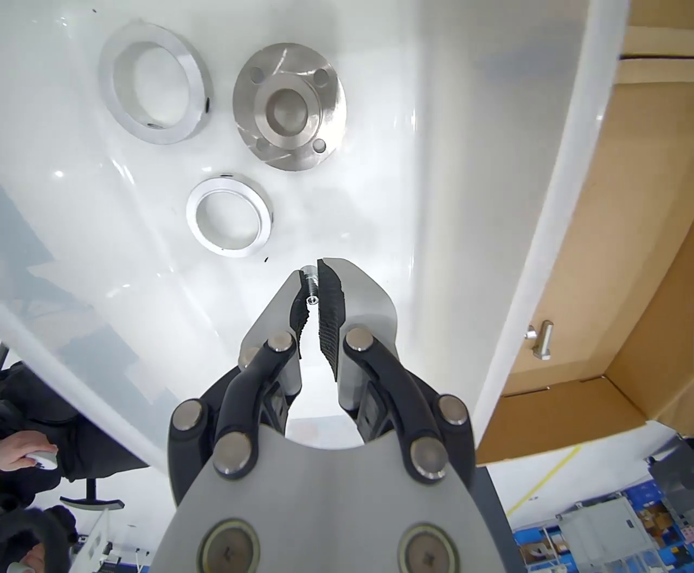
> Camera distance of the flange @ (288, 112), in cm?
approximately 11.6 cm
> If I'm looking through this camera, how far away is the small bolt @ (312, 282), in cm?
approximately 12.7 cm
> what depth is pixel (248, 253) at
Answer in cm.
approximately 16.7 cm
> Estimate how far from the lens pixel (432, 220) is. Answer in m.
approximately 0.167 m
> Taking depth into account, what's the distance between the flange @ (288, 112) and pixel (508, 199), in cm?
approximately 9.9 cm
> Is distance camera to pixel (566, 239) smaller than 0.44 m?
yes
